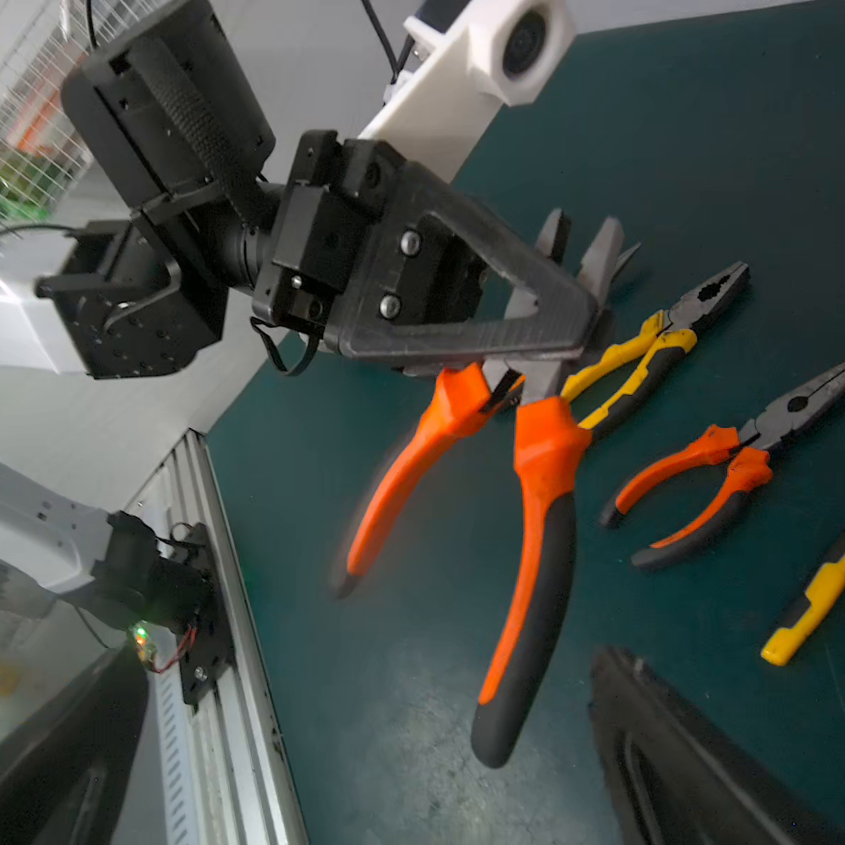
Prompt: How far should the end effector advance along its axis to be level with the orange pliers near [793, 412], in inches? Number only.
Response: 7.3

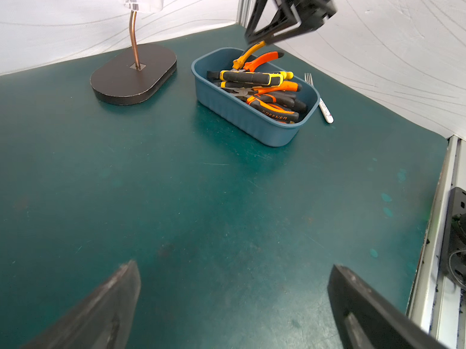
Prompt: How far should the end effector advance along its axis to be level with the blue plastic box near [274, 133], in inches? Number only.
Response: 10.5

